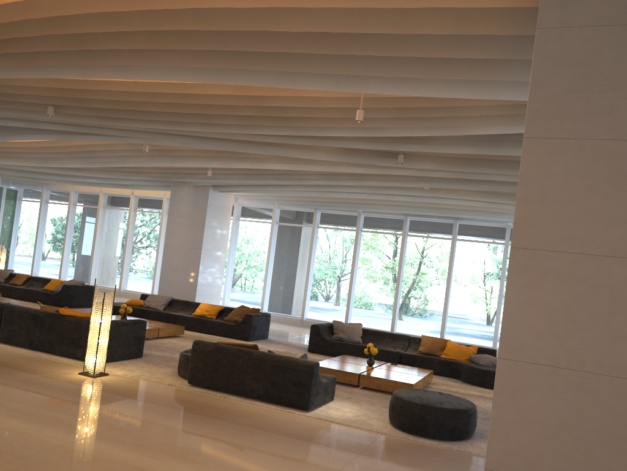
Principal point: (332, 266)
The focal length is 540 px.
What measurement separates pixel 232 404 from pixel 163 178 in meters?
9.31

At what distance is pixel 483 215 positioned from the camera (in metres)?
13.8

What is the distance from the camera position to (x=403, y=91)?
5526 mm

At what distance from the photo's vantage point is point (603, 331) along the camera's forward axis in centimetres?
287

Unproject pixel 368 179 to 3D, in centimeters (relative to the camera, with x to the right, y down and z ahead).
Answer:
(73, -173, 1085)

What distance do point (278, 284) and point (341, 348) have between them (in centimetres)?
648

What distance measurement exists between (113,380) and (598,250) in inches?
225

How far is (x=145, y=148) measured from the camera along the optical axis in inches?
409

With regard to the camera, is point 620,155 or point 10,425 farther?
point 10,425

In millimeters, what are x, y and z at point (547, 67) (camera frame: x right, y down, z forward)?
(1207, -1121, 3051)

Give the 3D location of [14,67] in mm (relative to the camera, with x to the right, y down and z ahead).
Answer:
(-3869, -2420, 6608)

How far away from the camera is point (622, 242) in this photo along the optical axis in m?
2.87

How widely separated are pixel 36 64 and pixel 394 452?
5842 millimetres

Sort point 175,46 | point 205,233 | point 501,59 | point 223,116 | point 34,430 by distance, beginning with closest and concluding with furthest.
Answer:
point 34,430, point 501,59, point 175,46, point 223,116, point 205,233

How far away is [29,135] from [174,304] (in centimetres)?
466

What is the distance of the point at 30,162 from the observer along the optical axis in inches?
567

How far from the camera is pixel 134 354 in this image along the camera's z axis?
798cm

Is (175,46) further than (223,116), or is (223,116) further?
(223,116)

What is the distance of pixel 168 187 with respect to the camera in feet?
52.3

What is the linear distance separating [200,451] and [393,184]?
7158mm

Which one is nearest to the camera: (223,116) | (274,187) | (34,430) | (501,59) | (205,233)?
(34,430)

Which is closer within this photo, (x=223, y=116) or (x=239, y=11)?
(x=239, y=11)

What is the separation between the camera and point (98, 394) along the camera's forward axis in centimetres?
593
